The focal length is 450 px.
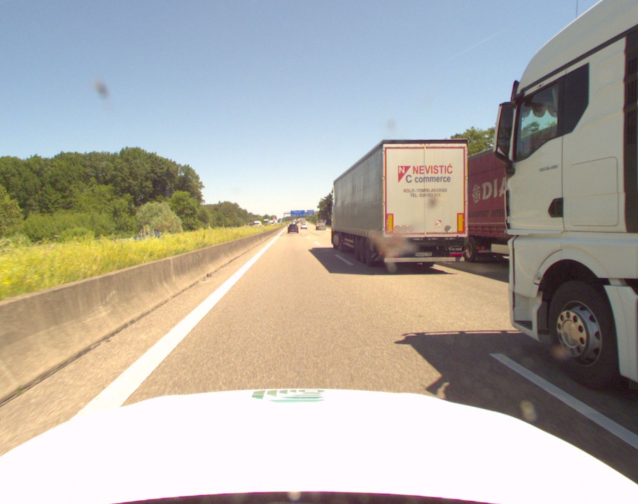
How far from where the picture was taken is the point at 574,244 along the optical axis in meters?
4.47

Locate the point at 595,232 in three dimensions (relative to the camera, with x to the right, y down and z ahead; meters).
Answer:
(2.38, -0.18, 4.11)

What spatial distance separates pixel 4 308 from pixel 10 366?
0.55 meters

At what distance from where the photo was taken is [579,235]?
4.32 meters

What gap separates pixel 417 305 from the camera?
29.1 feet

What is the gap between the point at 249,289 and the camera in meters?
11.1

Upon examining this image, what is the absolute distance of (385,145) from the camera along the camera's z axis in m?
12.4

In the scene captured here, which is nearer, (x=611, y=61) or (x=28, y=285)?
(x=611, y=61)

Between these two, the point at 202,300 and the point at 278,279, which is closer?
the point at 202,300

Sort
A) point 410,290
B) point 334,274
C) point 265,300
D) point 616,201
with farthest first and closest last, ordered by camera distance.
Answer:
point 334,274 → point 410,290 → point 265,300 → point 616,201

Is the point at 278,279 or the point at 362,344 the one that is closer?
the point at 362,344

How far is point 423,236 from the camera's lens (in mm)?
12436

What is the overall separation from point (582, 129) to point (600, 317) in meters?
1.65

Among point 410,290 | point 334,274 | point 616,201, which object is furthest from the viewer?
point 334,274

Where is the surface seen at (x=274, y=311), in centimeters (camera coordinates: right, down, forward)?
(-87, 107, 832)

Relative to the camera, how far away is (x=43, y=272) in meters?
6.09

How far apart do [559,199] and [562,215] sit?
18 cm

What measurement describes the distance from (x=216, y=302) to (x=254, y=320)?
204 cm

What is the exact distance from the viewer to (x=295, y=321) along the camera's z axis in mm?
7373

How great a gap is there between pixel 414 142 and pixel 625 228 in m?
8.92

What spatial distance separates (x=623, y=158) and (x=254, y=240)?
30962 millimetres

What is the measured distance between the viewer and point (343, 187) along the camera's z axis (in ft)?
73.5

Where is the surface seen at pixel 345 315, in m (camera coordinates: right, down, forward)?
(0.41, 1.07, 7.89)
